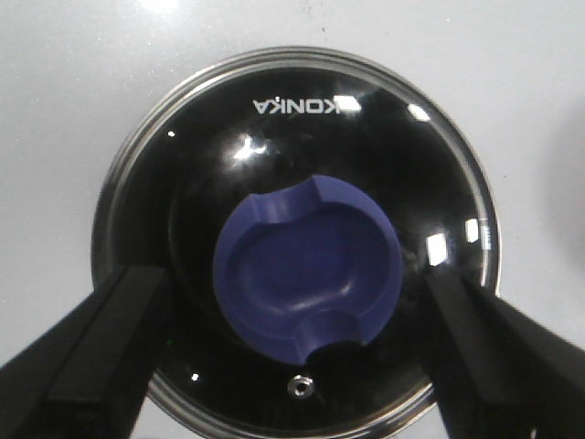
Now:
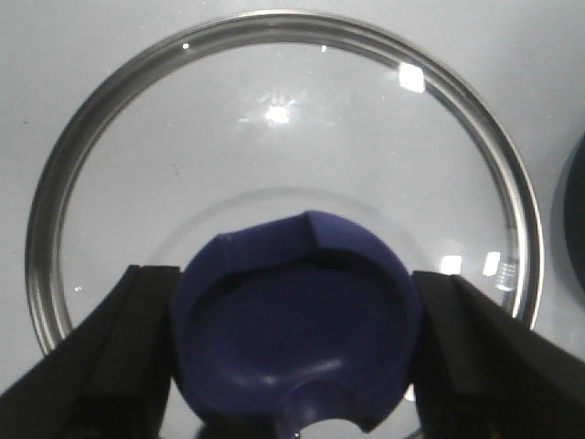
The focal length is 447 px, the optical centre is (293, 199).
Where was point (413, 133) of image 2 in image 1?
[28, 231]
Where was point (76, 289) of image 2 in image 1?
out of view
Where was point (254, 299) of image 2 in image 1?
moved
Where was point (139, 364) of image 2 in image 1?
on the gripper
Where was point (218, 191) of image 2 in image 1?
out of view
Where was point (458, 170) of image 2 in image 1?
[76, 250]
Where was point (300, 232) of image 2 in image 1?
on the gripper
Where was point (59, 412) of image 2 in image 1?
on the gripper
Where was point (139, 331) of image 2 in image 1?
on the gripper
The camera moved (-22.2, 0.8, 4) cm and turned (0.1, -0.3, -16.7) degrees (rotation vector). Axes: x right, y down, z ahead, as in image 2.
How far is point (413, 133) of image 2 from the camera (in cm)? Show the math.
Match in image 1: (28, 231)
Lens distortion: small
Corrected for the turn = (28, 231) rotated by (-0.1, 0.3, 16.7) degrees = (33, 155)
Parallax in x = 33 − 413 = -380 px
Pixels from centre = 33 − 293 = -260 px
Depth = (focal length × move right − pixels from centre × move ahead) / parallax = (447 × (-22.2) − (-260) × 4) / (-380) = (-9923.4 − (-1040)) / (-380) = -8883.4 / (-380) = 23.4 cm
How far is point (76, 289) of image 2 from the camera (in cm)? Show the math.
Match in image 1: out of view, so can't triangulate
Depth ≈ 23.4 cm
